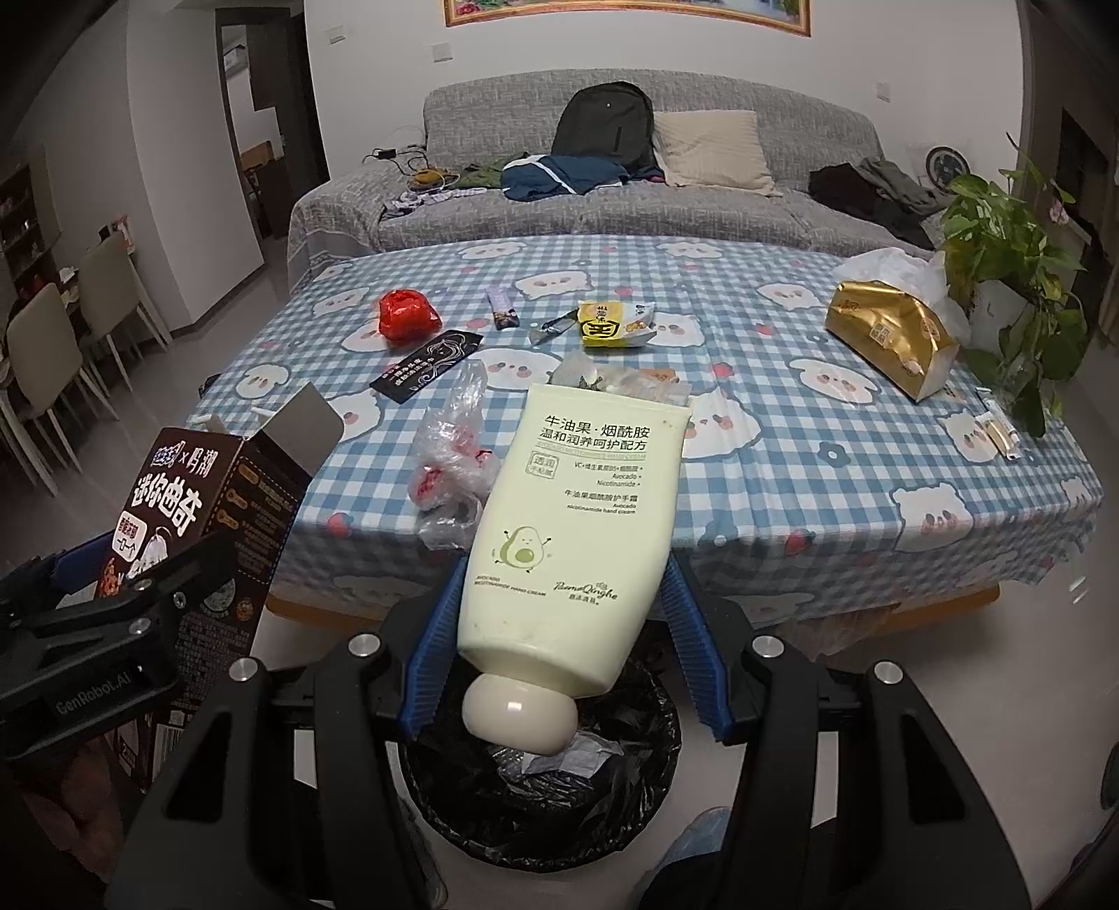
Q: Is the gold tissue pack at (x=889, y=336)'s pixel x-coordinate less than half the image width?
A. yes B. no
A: B
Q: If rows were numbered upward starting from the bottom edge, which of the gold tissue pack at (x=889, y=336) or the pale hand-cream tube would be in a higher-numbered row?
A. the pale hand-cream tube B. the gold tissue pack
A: B
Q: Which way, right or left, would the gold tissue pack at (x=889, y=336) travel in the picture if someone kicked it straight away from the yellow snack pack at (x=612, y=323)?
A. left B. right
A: B
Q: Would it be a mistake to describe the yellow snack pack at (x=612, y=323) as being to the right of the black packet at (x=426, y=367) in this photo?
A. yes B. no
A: B
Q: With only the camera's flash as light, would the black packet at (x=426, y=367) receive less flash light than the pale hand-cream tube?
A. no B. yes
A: B
